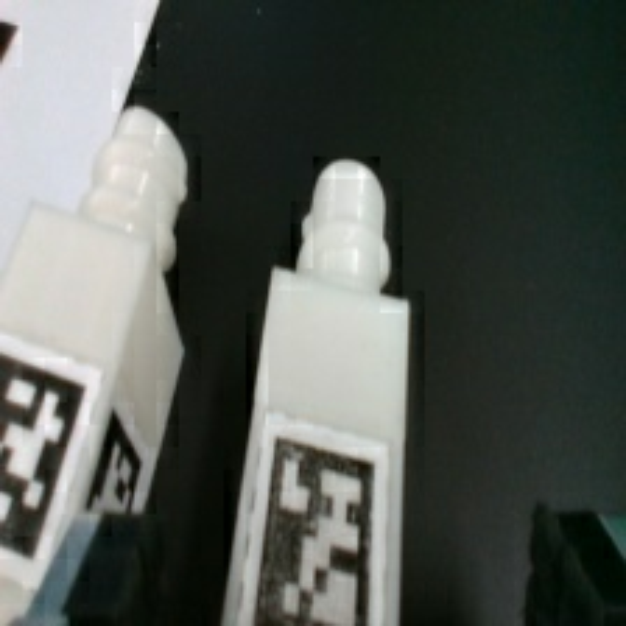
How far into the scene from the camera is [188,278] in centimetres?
13.2

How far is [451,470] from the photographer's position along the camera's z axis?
116 millimetres

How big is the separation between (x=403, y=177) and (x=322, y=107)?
0.032 meters

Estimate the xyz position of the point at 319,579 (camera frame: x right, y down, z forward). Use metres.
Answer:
(0.000, 0.027, 0.078)

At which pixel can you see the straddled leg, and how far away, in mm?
[331, 420], 87 mm

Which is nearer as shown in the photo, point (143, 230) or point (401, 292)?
point (143, 230)

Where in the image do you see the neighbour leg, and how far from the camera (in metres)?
[93,322], 0.093 metres

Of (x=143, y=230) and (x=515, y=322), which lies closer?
(x=143, y=230)

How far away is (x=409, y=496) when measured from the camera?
114 mm

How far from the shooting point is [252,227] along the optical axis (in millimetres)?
138

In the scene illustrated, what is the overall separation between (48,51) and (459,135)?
0.145m

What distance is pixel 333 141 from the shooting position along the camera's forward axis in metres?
0.150

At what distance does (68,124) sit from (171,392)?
70mm

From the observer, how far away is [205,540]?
0.109 m

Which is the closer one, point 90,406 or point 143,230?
point 90,406

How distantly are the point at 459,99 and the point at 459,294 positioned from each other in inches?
1.84

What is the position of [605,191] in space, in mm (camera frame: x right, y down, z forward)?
(95, -22, 146)

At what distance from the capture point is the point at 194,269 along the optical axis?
13.3 centimetres

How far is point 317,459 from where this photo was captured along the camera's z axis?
85 millimetres
